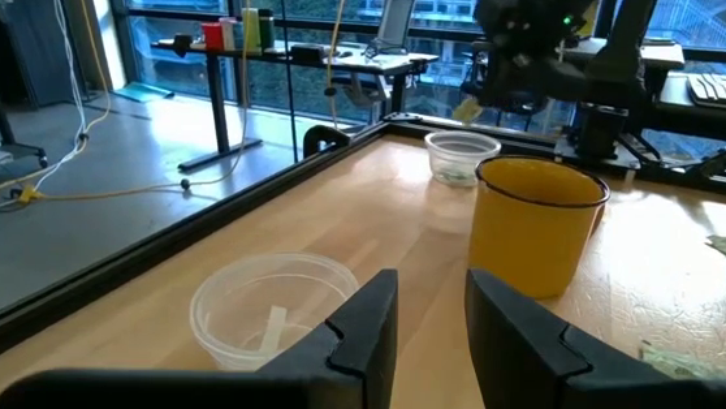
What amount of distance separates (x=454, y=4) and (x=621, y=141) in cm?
261.9

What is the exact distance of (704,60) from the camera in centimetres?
242.9

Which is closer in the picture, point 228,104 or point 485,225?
point 485,225

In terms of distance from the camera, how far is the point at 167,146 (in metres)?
3.218

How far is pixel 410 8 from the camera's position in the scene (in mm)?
2622

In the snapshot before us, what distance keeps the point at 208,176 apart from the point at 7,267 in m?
1.151

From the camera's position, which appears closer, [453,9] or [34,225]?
[34,225]

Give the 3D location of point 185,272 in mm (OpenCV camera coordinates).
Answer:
(-158, 61, 381)

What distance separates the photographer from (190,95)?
4.374 metres

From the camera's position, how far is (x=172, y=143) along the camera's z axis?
3.282 meters

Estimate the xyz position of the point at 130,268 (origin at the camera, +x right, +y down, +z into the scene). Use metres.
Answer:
(-0.201, 0.056, 0.372)

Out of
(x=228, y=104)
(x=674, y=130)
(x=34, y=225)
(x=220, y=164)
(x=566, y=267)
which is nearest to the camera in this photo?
(x=566, y=267)

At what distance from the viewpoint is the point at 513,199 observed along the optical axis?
0.323 m

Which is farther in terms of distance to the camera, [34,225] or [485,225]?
[34,225]

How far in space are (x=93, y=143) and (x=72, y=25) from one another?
1.456 metres

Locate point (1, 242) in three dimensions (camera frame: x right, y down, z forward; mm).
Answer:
(-1654, 178, 1989)

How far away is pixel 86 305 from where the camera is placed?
0.337 m

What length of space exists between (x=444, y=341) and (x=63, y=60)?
15.339 feet

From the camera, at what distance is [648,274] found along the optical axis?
0.401 meters

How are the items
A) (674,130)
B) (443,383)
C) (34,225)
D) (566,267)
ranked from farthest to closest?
(34,225) > (674,130) > (566,267) > (443,383)

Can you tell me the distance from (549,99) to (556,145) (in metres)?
0.278

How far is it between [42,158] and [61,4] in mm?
1706

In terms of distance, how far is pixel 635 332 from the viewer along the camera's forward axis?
1.069ft
